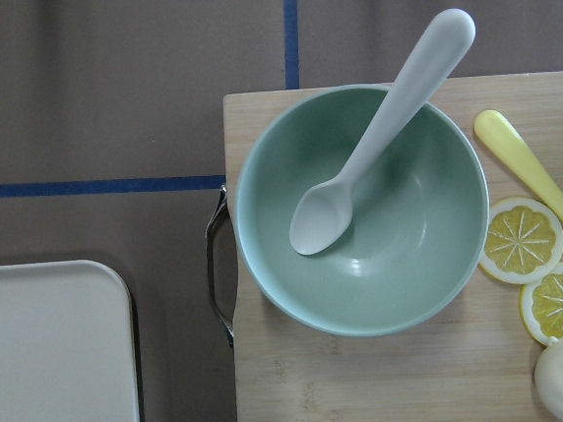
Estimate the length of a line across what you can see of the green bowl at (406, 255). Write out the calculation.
Real span: about 13.4 cm
Edge pixels: (361, 86), (361, 335)
Span in the image = 335 - 86 = 249 px
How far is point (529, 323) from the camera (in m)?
0.307
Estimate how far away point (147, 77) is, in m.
0.340
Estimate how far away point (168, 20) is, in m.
0.340
